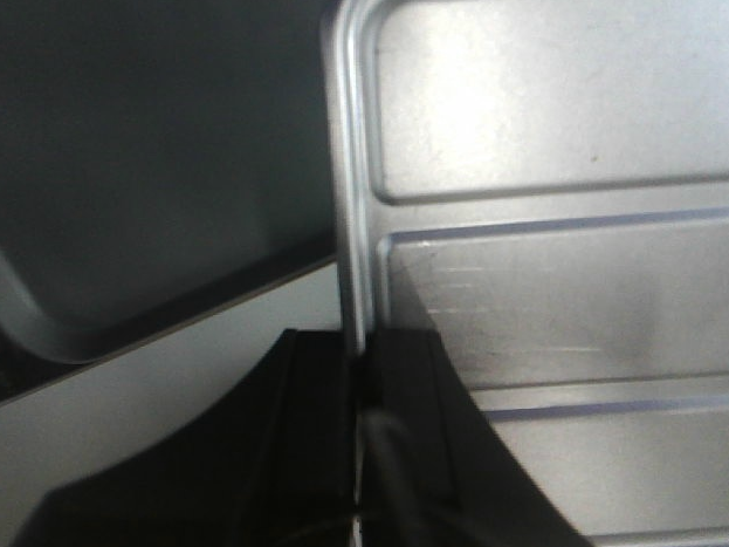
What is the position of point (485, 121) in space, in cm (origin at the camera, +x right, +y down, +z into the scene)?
(2.2, -2.8, 10.6)

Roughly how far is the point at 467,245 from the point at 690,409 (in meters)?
0.07

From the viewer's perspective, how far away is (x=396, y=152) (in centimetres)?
10.8

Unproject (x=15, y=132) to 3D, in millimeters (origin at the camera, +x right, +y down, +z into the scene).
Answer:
(-137, -55, 223)

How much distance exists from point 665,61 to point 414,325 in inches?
2.64

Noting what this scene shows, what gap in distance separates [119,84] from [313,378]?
0.18m

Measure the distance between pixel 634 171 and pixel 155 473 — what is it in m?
0.10

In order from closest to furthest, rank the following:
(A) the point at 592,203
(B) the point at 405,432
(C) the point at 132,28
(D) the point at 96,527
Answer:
(D) the point at 96,527 → (B) the point at 405,432 → (A) the point at 592,203 → (C) the point at 132,28

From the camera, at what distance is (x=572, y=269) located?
0.390ft

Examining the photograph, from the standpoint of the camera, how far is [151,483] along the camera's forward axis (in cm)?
6.2

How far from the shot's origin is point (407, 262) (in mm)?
116

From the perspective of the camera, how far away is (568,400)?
0.13 m

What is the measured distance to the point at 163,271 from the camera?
0.24 meters

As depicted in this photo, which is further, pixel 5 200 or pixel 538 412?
pixel 5 200

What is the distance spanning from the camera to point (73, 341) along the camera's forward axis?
24.2 centimetres

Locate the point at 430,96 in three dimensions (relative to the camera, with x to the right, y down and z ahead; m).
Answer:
(0.012, -0.032, 0.105)

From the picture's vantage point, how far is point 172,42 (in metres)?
0.22

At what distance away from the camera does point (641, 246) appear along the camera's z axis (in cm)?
11.7

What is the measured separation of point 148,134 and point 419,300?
0.524 ft

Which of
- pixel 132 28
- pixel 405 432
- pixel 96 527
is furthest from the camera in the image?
pixel 132 28

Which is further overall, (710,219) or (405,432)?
(710,219)

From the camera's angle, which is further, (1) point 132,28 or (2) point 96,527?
(1) point 132,28
